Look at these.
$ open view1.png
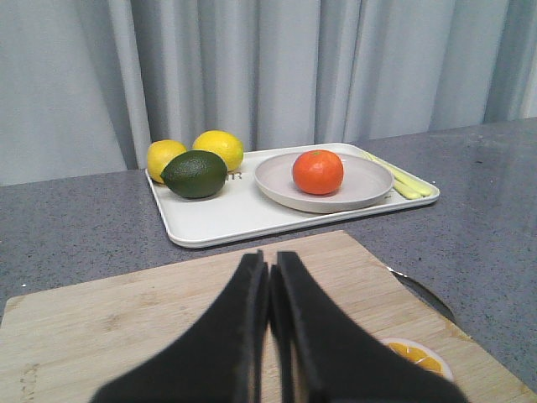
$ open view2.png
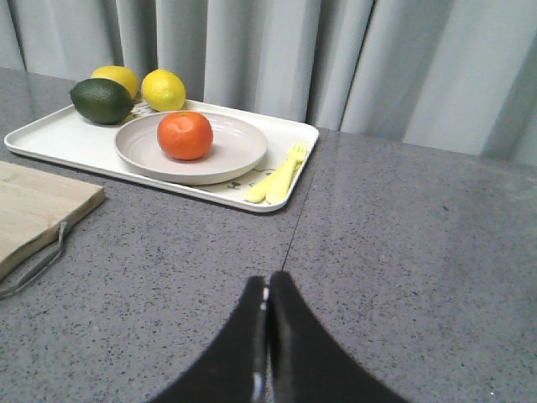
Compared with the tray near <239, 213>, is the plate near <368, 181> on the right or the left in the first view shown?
Right
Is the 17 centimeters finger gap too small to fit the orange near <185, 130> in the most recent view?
Nope
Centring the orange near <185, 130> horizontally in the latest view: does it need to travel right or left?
Right
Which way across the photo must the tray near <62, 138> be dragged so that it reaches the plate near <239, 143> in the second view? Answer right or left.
Right
